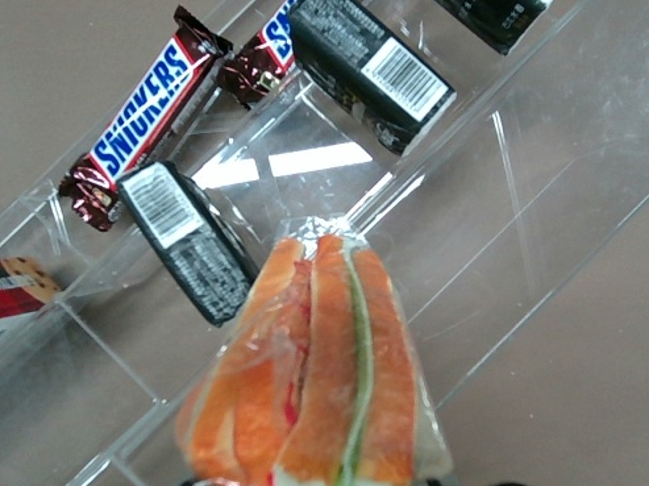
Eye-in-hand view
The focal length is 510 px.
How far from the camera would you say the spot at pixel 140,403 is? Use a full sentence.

Looking through the camera, the spot at pixel 140,403 is about 348 mm away.

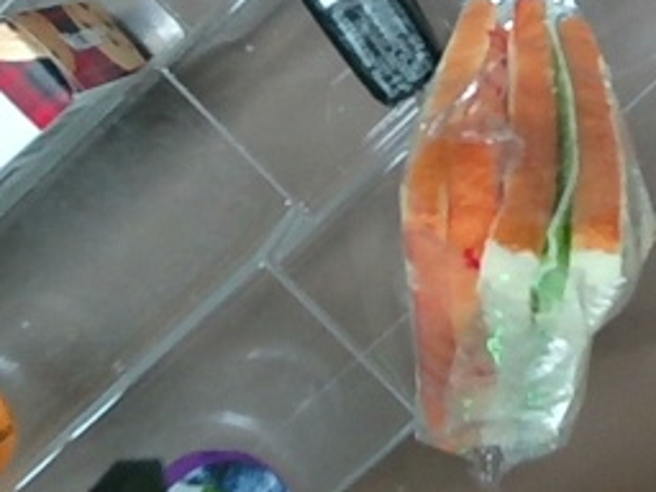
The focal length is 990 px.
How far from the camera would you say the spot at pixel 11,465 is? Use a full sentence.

Looking through the camera, the spot at pixel 11,465 is about 425 mm away.

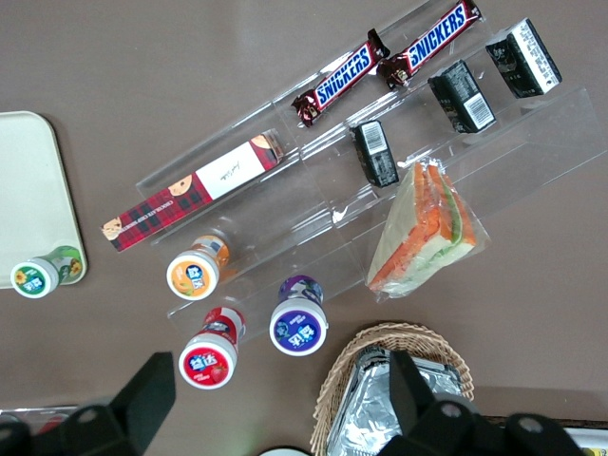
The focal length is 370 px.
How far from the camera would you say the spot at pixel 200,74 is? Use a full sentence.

Looking through the camera, the spot at pixel 200,74 is about 507 mm away.

